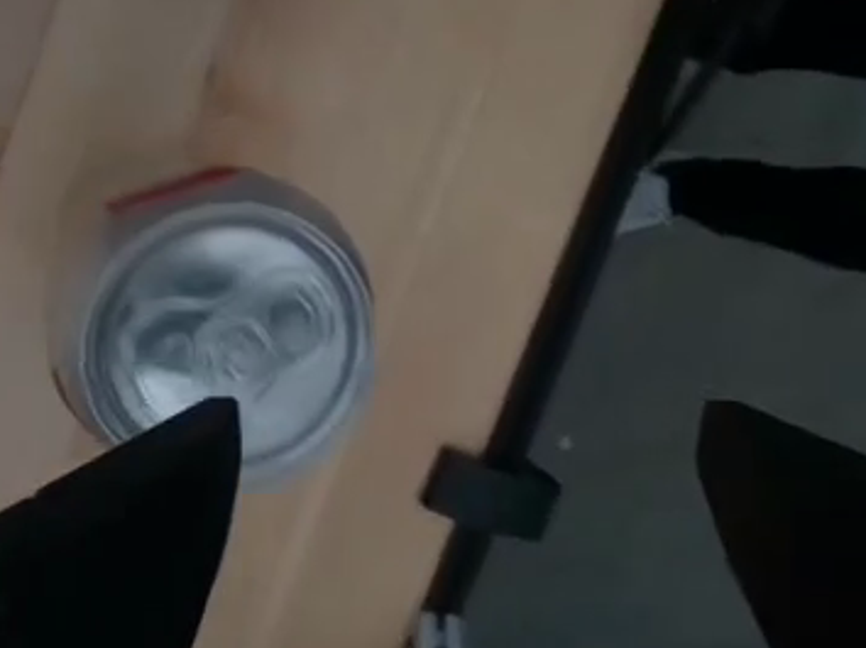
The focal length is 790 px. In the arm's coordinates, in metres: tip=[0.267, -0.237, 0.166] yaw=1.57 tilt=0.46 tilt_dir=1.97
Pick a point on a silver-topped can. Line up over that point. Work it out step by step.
Silver-topped can: pixel (218, 333)
Spot straight below the gripper: (351, 358)
Gap right in the image ~ -0.025 m
Gap up in the image ~ 0.008 m
Image right, in the arm's axes = (cos(yaw), sin(yaw)) = (cos(1.57), sin(1.57)) = (0.001, 1.000)
Image up, in the arm's axes = (-sin(yaw), cos(yaw)) = (-1.000, 0.001)
Move = gap right * image right + gap up * image up = -0.025 * (0.001, 1.000) + 0.008 * (-1.000, 0.001) = (-0.008, -0.025) m
Goal = tip + move = (0.267, -0.237) + (-0.008, -0.025) = (0.259, -0.262) m
Length of the move = sqrt((-0.008)**2 + (-0.025)**2) = 0.026 m
Lined up already (within 0.02 m)? 0.026 >= 0.02, so no
